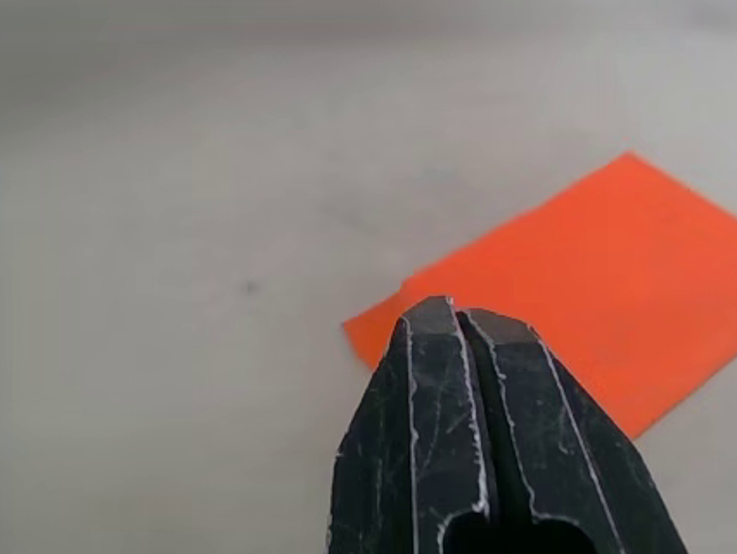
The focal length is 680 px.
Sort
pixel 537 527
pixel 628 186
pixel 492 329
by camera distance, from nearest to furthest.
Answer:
pixel 537 527 → pixel 492 329 → pixel 628 186

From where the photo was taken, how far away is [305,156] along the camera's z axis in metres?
0.21

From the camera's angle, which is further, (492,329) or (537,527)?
(492,329)

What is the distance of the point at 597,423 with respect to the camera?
6.7 cm

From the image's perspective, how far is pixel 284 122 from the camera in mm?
214

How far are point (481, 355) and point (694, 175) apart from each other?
165mm

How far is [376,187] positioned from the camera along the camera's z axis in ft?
0.66

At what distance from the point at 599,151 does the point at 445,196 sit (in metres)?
0.05

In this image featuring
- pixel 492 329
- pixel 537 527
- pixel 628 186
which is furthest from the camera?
pixel 628 186

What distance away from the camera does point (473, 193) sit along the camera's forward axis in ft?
0.65

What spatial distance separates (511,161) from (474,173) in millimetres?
13

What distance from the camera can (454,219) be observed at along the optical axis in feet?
0.64

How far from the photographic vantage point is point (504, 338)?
77 mm

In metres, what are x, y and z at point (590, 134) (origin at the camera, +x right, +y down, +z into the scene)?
(0.072, -0.046, 0.214)

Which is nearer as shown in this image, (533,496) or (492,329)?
(533,496)

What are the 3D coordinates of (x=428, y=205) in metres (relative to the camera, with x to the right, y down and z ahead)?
(0.018, -0.021, 0.197)

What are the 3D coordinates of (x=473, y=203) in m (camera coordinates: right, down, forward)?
(0.031, -0.022, 0.196)

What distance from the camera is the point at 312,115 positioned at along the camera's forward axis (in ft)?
0.71

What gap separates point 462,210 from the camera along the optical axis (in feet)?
0.64

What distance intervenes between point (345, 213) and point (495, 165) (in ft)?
0.16

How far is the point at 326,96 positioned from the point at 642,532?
0.609 feet

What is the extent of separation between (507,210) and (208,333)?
0.294 ft
